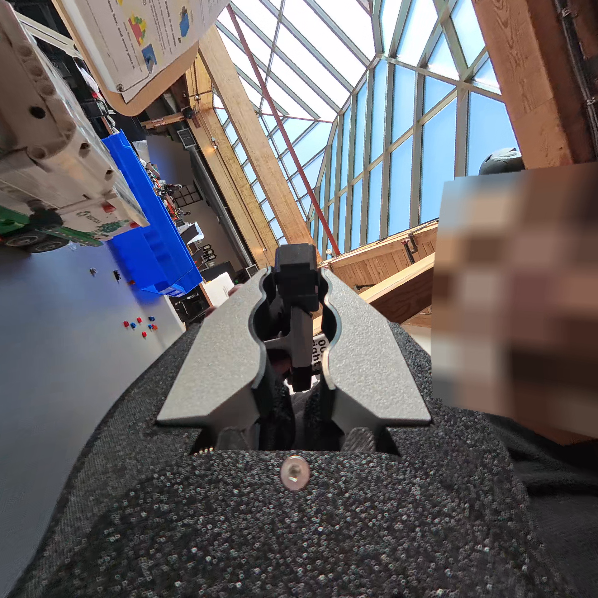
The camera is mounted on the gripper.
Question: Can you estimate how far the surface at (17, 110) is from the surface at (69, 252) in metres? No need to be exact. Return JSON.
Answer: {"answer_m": 0.21}

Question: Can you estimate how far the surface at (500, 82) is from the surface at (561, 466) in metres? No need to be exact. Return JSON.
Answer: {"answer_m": 2.24}

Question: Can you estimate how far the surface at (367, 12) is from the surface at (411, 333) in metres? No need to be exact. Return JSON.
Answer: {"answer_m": 6.20}

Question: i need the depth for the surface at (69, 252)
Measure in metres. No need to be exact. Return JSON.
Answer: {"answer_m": 0.28}

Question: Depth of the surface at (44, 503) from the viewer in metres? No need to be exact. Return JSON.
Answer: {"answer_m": 0.12}

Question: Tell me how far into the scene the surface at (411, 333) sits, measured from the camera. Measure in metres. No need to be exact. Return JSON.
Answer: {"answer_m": 2.30}

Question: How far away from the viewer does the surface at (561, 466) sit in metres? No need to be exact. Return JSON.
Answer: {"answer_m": 0.25}

